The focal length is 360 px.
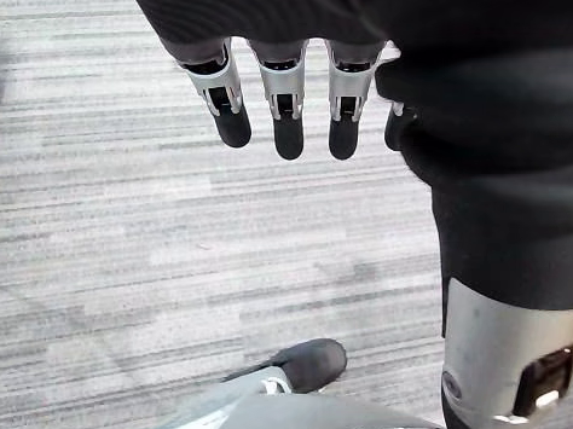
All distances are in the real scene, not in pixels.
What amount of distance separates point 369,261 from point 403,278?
0.219ft

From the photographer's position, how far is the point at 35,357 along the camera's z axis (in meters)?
0.568

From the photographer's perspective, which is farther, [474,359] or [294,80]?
[294,80]

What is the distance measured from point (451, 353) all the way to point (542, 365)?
19 millimetres

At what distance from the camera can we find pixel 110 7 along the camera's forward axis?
2.661 feet

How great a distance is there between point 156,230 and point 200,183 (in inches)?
4.27

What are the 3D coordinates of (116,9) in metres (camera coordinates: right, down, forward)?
(-0.335, -0.408, 0.810)

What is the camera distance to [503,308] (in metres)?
0.063

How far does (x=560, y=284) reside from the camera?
0.056 metres

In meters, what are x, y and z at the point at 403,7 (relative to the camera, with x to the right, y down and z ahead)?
(0.017, -0.030, 0.054)

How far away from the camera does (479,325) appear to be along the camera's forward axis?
0.226ft

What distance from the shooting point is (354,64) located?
5.55 inches

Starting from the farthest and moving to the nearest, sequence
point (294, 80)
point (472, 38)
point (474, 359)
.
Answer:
point (294, 80), point (474, 359), point (472, 38)

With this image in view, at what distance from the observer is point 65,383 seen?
55.6 centimetres

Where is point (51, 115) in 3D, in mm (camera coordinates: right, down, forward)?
(-410, -172, 711)

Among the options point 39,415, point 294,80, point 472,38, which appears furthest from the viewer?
point 39,415

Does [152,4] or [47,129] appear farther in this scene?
[47,129]

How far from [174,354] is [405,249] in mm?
420

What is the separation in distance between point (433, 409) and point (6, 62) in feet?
3.166

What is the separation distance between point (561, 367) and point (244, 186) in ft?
2.026

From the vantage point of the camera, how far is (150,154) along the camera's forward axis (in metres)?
0.686

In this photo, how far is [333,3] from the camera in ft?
0.229

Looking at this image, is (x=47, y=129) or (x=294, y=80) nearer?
(x=294, y=80)
